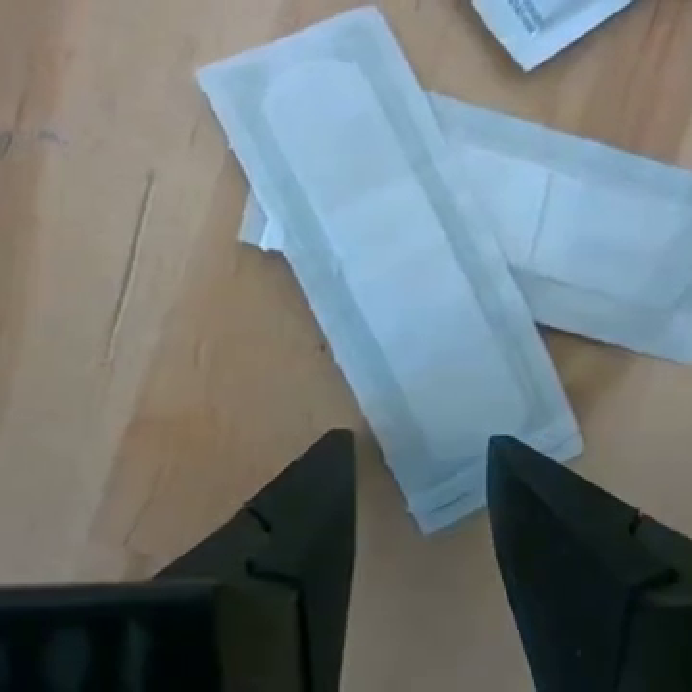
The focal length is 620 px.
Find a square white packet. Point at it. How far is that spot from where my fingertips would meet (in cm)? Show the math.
Where the fingertips would meet: at (428, 460), depth ≈ 11.0 cm
Square white packet: at (350, 162), depth ≈ 10.7 cm
Forward = object depth − fingertip depth = 10.7 − 11.0 = -0.3 cm
Right of the fingertips ≈ -1.4 cm
Down from the fingertips ≈ -5.2 cm
Straight-line distance = √(forward² + right² + down²) = √((-0.3)² + (-1.4)² + (-5.2)²) = 5.4 cm
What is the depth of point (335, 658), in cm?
8.8
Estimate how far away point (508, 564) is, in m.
0.095
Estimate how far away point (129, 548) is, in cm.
10.5
